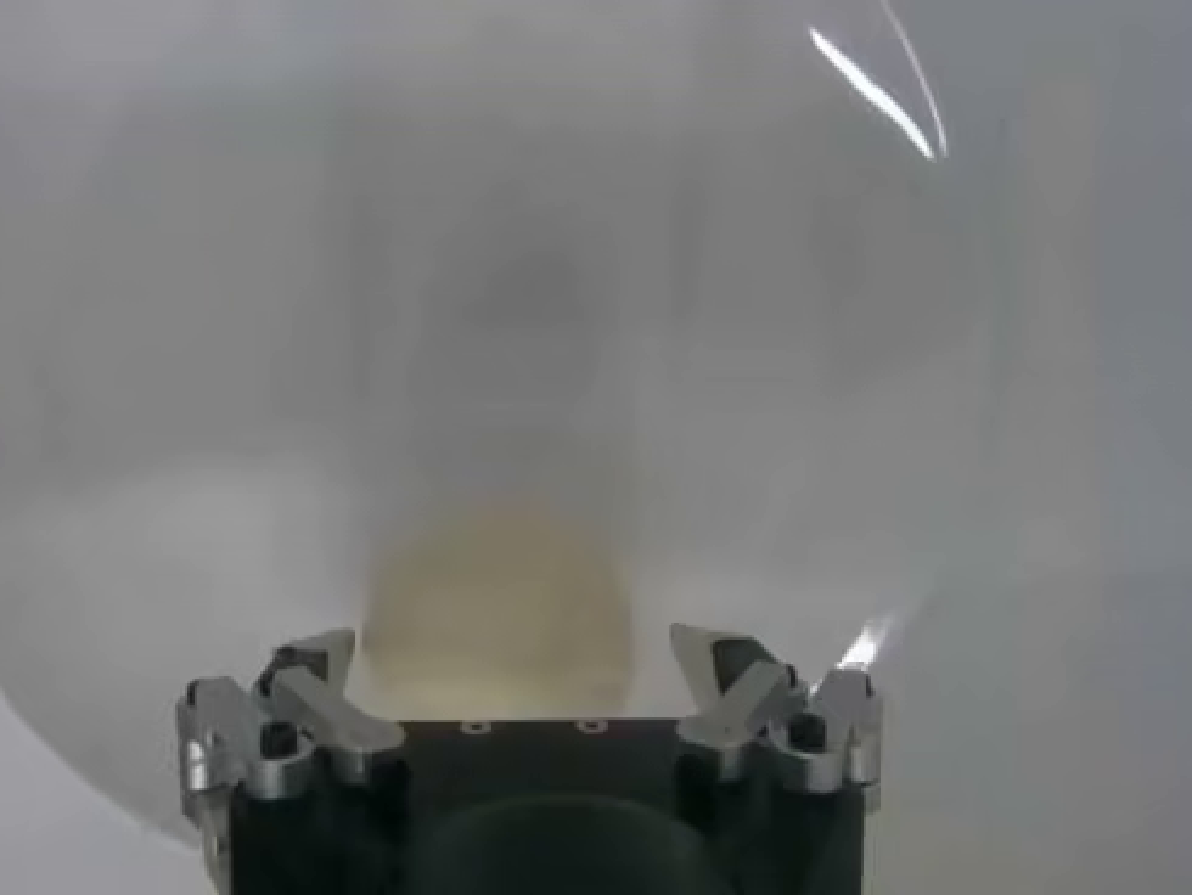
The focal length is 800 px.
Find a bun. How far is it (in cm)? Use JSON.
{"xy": [497, 604], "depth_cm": 24.5}
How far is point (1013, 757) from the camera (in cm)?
30.2
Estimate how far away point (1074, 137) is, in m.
0.28
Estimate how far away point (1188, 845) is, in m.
0.33
